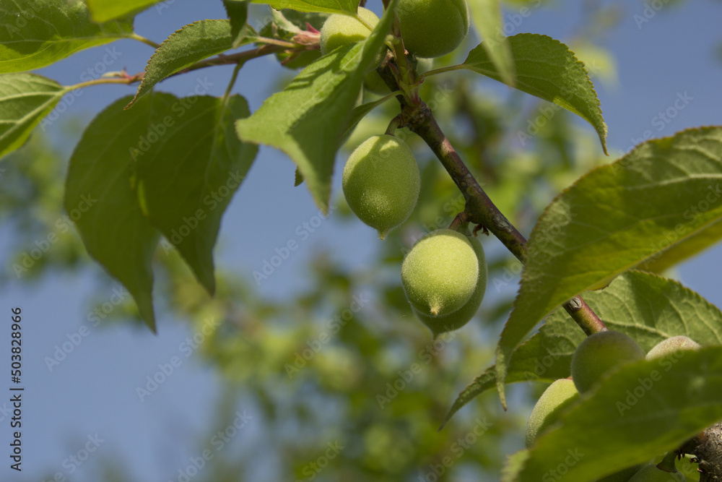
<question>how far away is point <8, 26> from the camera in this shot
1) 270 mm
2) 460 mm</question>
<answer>1) 270 mm</answer>
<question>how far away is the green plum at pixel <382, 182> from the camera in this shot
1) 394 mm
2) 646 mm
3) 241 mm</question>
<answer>3) 241 mm</answer>
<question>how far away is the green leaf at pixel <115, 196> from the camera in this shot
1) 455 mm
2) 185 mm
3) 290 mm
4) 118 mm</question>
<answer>3) 290 mm</answer>
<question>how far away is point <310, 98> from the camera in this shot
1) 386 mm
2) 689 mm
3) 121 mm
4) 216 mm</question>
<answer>4) 216 mm</answer>
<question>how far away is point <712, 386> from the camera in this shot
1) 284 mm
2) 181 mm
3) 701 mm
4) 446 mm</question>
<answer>2) 181 mm</answer>
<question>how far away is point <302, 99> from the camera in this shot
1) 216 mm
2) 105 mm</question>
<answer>1) 216 mm</answer>
